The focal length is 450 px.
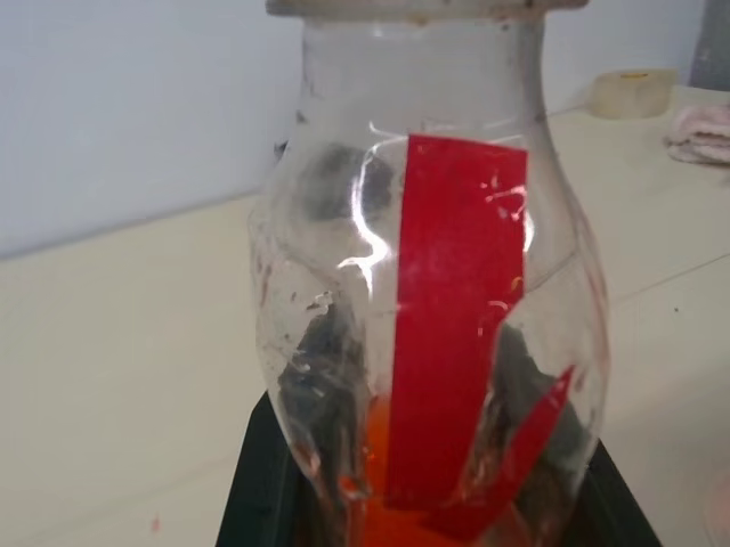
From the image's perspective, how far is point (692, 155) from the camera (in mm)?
464

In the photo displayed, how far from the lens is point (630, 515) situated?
65 mm

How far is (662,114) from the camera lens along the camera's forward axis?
608 millimetres

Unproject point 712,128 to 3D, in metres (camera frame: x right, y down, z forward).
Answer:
(0.361, -0.154, 0.461)

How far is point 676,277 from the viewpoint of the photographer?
0.306 m

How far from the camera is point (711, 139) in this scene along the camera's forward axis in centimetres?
46.5

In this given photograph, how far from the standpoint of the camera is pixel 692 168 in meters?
0.452

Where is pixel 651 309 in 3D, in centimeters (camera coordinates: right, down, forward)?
(18.3, 2.2, 28.4)

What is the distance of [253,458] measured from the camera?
65mm

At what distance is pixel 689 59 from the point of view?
74.4cm

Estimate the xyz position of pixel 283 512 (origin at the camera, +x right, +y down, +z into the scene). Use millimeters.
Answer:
(-11, 31, 59)

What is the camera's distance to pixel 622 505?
2.63 inches
